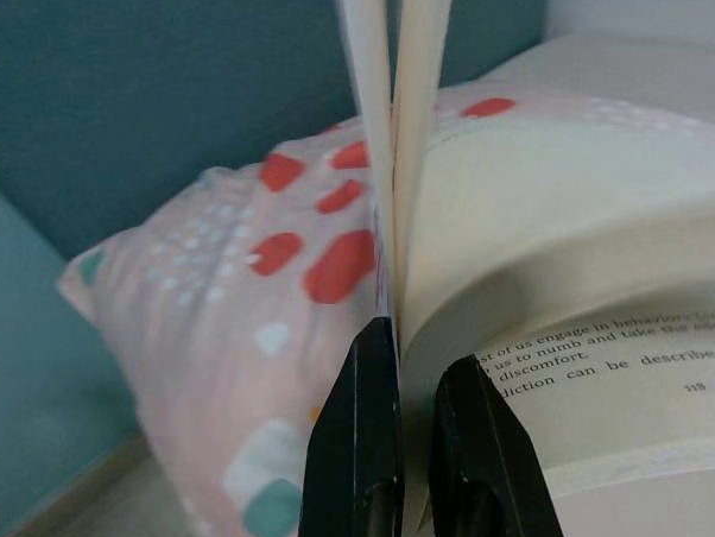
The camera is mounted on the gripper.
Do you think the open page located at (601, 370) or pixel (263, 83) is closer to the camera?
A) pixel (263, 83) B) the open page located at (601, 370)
B)
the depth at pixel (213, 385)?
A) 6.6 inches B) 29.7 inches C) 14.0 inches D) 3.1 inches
C)
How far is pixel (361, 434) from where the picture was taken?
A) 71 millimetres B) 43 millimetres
A)
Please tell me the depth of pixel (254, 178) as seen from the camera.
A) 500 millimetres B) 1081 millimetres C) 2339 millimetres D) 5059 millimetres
A)
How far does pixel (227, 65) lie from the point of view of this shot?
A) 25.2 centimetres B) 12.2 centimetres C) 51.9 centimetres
C)
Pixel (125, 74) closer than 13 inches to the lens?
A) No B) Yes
A)
